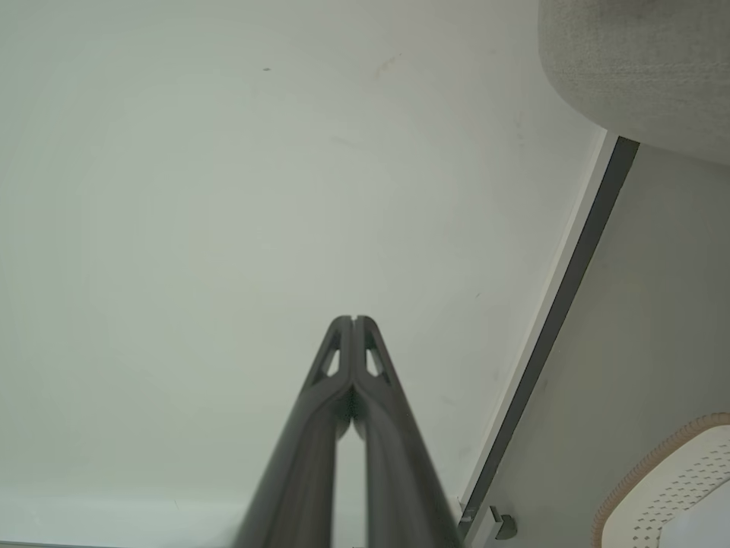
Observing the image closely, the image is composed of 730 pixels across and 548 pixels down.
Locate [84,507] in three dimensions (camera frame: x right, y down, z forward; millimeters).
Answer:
(-764, 631, 910)

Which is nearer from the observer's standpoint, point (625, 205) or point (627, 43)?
point (627, 43)

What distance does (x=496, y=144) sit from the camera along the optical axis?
0.600 metres

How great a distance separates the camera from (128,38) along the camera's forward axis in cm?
49.8

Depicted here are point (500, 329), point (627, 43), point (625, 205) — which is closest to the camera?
point (627, 43)

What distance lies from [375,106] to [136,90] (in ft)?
1.113

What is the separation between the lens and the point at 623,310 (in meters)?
0.623

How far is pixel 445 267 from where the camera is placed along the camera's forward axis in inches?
27.13

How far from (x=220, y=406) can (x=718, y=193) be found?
0.941m

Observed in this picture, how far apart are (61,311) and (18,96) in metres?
0.362

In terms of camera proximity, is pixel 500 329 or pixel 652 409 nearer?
pixel 652 409

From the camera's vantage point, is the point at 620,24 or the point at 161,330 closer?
the point at 620,24

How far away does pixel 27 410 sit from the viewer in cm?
74.5

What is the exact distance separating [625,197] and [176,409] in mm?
976

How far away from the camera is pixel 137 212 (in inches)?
23.62

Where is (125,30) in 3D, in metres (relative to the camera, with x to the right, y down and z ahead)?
(-0.319, -0.323, 0.494)

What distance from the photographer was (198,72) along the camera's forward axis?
525 mm

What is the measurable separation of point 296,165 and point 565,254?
0.502 m

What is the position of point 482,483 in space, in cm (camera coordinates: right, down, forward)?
(32.1, 57.4, 96.9)

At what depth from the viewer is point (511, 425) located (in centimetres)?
88.5

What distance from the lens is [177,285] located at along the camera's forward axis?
26.05 inches

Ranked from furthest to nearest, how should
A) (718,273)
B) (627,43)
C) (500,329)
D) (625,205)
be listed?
(500,329) → (625,205) → (718,273) → (627,43)

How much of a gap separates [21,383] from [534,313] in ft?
3.510
